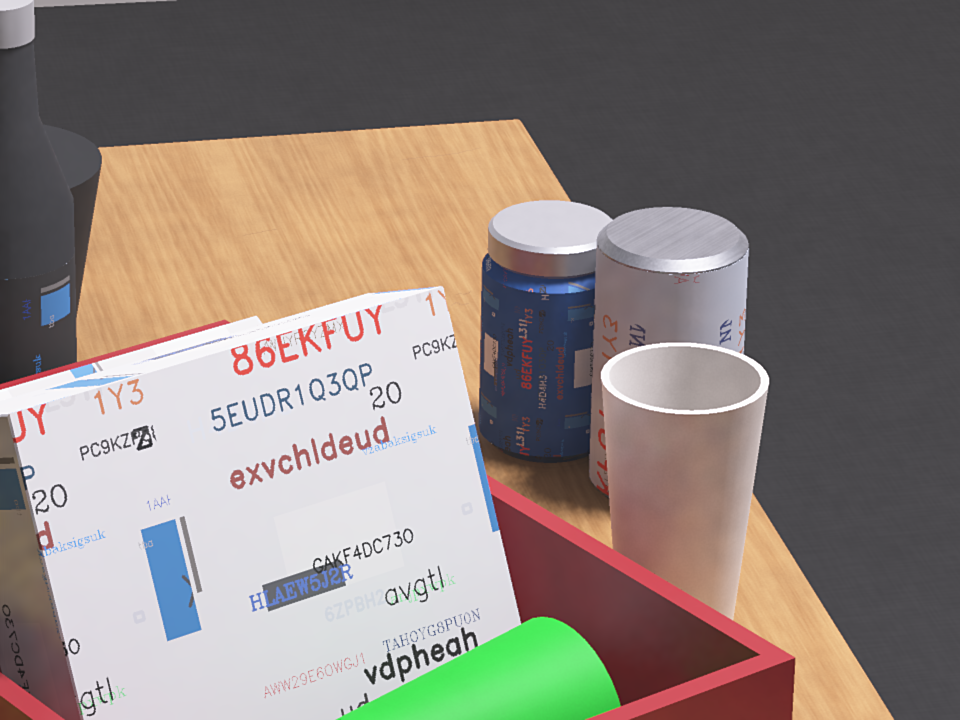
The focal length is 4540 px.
Point [274, 671] and point [572, 353]: which of them is farther from the lens? Answer: Point [572, 353]
In terms of depth, which comes first from the camera: point [227, 662] or the jar at [539, 330]? Answer: Point [227, 662]
Given 0.8 m, is the cup at [683, 462] nearer the camera than that? Write 1 for yes and 0 for no. Answer: 0
